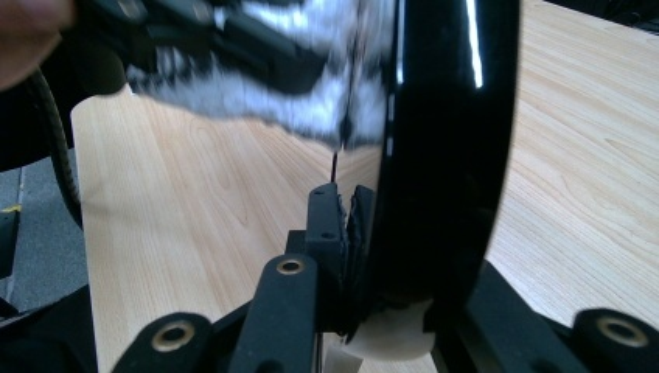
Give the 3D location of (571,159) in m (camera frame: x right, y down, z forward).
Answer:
(0.198, -0.022, 0.275)

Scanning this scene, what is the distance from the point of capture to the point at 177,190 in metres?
0.312

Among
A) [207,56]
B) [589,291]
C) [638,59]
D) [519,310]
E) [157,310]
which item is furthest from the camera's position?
[638,59]

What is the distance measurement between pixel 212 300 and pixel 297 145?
0.160m

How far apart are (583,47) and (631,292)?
0.957 ft

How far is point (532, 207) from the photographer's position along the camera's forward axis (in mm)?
250

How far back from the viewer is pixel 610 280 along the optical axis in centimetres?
20.9

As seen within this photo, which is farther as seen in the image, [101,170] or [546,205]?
[101,170]

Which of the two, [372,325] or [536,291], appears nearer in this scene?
[372,325]

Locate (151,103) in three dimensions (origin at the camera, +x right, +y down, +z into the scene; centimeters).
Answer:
(-21.8, -10.2, 41.4)

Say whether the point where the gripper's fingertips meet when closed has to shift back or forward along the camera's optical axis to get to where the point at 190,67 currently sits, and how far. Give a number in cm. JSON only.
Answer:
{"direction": "forward", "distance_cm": 2.7}

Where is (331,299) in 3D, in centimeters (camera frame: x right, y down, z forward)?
(0.1, 2.5, 7.6)

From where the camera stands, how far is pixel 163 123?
383mm

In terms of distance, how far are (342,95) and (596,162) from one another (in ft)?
0.821

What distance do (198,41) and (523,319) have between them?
0.417 feet

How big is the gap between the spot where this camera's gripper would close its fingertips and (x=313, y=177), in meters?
0.188

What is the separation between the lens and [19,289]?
1.061 metres

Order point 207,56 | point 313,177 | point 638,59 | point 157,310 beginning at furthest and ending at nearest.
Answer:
1. point 638,59
2. point 313,177
3. point 157,310
4. point 207,56

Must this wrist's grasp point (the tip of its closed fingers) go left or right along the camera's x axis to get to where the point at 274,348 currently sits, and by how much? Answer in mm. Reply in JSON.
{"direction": "left", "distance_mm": 17}

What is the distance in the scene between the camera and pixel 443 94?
0.045 m

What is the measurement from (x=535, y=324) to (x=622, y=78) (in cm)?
39.4

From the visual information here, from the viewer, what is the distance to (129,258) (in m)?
0.270

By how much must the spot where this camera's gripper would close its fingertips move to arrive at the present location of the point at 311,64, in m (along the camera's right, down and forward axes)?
(-0.015, -0.052, 0.014)

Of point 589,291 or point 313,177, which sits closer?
point 589,291

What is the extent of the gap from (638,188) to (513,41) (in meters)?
0.291

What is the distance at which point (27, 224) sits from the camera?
1.241m

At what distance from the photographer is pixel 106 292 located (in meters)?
0.253
